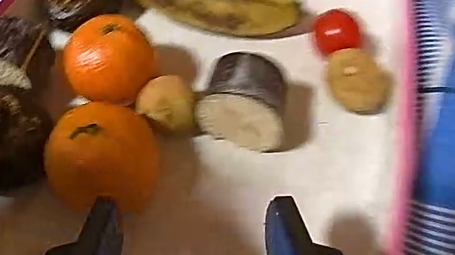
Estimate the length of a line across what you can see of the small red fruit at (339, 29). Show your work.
Actual size: about 2.2 cm
Endpoints: (312, 38), (360, 24)
Size in the image = sqrt((360 - 312)^2 + (38 - 24)^2) = 50 px
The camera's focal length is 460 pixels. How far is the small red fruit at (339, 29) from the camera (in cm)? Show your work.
Distance = focal length * actual size / size in the image = 460 * 2.2 / 50 = 20.2 cm
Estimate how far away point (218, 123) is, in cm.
17.2
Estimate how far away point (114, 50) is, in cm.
17.4
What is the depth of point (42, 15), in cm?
22.8
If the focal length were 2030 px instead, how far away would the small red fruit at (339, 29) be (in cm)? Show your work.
Distance = focal length * actual size / size in the image = 2030 * 2.2 / 50 = 89.3 cm
